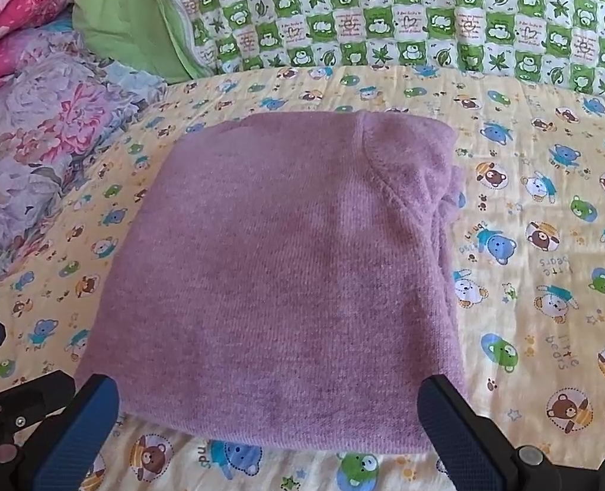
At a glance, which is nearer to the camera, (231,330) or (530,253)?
(231,330)

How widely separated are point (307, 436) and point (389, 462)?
5.5 centimetres

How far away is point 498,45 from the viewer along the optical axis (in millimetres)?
355

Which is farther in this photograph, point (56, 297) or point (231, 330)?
point (56, 297)

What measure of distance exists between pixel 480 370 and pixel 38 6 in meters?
0.78

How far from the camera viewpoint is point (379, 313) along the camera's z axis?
0.512 ft

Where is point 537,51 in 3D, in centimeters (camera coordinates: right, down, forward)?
(29.4, -24.3, 33.6)

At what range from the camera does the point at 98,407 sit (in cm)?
8.4

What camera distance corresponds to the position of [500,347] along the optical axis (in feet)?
0.67

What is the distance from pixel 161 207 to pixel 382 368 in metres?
0.18

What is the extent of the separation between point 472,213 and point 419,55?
251 millimetres

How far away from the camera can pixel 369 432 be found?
13.7 cm

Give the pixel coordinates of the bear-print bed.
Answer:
(596, 250)

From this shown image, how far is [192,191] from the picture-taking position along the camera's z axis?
25.0cm

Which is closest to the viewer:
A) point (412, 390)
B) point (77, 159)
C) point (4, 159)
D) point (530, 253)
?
point (412, 390)

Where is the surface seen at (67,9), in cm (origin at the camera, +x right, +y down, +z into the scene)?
(-44.7, -48.9, 50.2)

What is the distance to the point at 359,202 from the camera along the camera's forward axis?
0.669ft

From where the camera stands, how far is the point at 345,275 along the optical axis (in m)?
0.17
